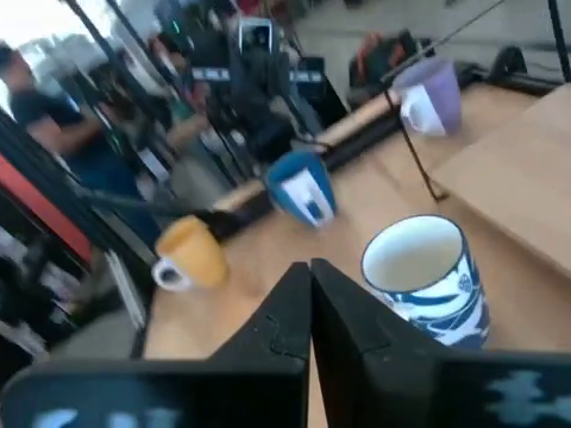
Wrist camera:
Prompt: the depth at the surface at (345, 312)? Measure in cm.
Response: About 7.5 centimeters.

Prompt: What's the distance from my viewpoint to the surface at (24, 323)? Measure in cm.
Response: It's 74.1 centimeters away.

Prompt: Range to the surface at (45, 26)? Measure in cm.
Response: Roughly 264.9 centimeters from the viewpoint.

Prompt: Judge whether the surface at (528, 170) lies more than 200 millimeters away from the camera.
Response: Yes

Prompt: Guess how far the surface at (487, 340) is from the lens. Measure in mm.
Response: I'd estimate 337 millimeters.

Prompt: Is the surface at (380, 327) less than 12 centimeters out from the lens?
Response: Yes

